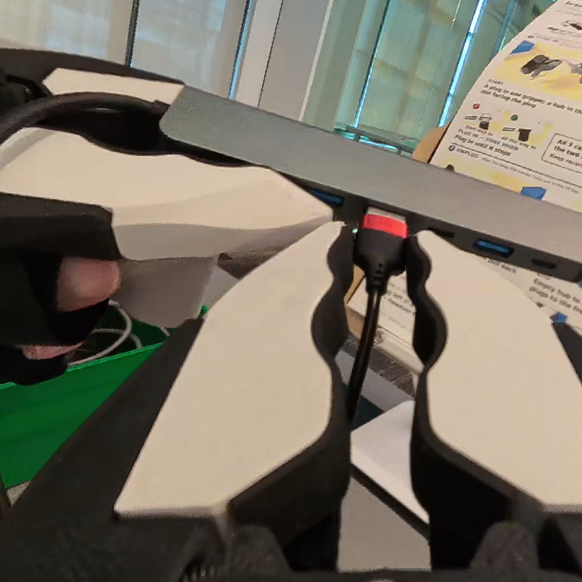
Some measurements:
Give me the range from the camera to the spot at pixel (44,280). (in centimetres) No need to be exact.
15 cm
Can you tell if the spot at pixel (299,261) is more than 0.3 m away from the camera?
No
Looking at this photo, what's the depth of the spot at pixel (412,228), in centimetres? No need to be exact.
15 cm
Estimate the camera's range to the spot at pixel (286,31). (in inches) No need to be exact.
132 in
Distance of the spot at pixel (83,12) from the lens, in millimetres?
2720 mm
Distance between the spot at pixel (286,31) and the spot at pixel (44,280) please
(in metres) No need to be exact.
3.64 m
